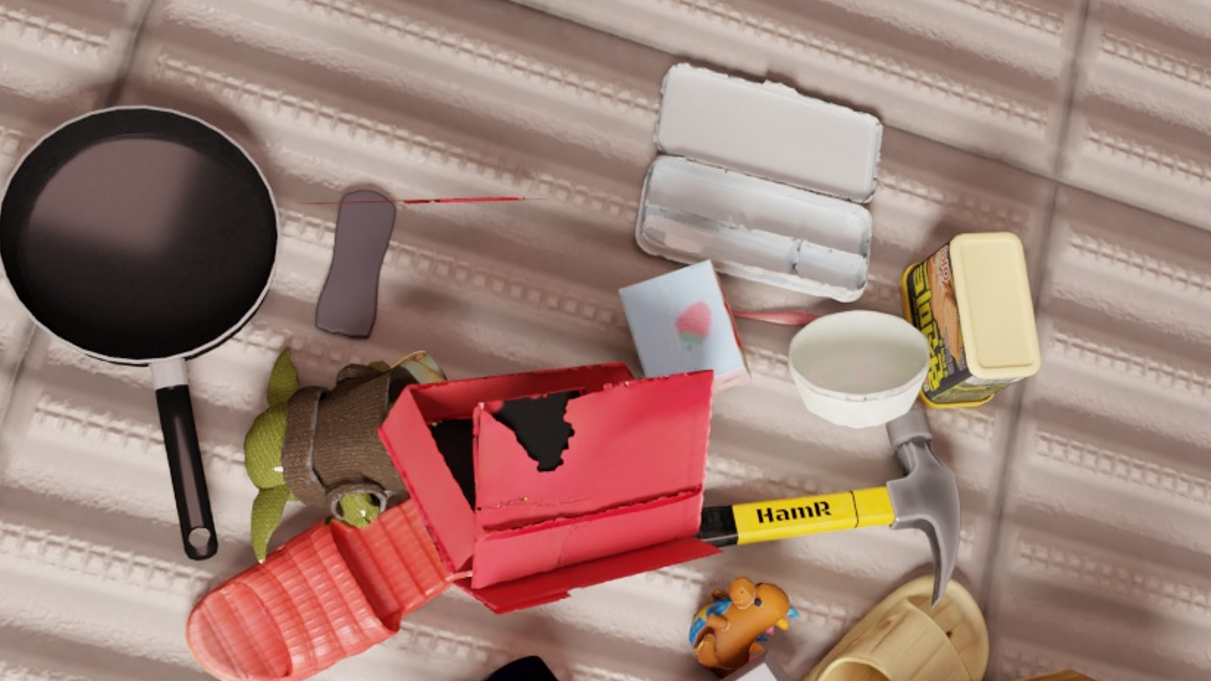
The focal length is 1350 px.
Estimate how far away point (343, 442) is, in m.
0.967
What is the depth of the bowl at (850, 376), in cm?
112.4
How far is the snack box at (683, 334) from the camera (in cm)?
108.0
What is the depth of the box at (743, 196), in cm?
117.0
